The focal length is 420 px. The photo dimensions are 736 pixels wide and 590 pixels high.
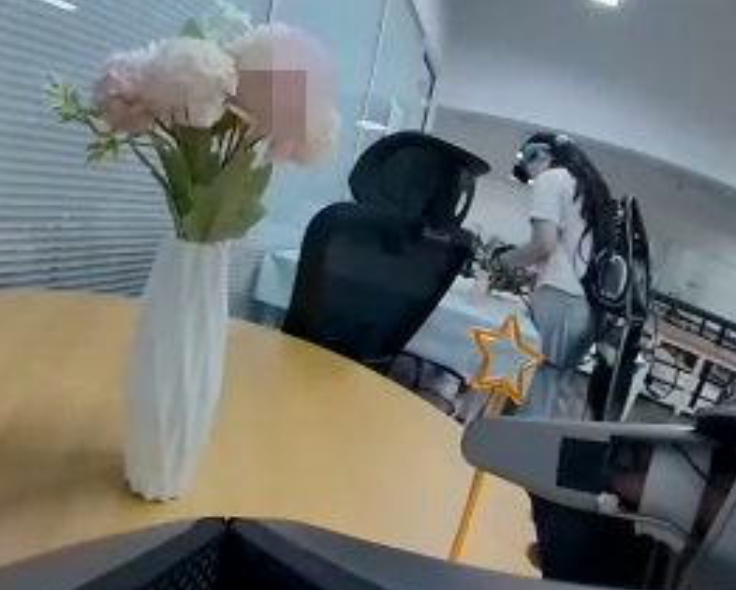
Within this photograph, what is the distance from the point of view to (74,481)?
26.8 centimetres

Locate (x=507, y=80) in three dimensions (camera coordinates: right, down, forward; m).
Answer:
(1.418, -2.046, 4.004)

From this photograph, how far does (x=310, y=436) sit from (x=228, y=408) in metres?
0.102

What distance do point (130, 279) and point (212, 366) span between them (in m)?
0.830

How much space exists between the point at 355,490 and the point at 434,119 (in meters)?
4.513

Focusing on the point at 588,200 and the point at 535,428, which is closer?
the point at 535,428

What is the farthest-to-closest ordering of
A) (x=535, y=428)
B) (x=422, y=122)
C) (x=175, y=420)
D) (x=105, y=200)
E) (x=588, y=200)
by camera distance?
(x=422, y=122)
(x=588, y=200)
(x=105, y=200)
(x=175, y=420)
(x=535, y=428)

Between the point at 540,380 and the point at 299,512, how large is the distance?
1.556 m

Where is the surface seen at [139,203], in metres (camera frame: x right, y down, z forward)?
(-0.536, -0.228, 0.901)

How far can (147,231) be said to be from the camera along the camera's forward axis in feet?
3.134

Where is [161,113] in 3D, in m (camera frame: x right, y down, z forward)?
(-0.092, -0.087, 0.174)

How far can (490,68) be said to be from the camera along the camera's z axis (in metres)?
4.009

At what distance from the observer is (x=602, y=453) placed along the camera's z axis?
0.156 m

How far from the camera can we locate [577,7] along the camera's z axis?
11.216ft

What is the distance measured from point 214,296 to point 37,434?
23.8 cm

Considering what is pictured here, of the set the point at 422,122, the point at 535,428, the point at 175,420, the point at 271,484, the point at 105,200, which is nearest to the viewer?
the point at 535,428

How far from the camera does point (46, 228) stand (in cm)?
66.6

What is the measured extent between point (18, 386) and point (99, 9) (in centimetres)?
74.0

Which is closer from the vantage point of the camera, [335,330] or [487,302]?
[335,330]

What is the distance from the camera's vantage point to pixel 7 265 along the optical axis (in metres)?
0.597

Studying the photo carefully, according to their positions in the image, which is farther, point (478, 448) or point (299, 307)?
point (299, 307)

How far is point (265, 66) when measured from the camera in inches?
8.04

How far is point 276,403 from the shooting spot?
52.2 cm
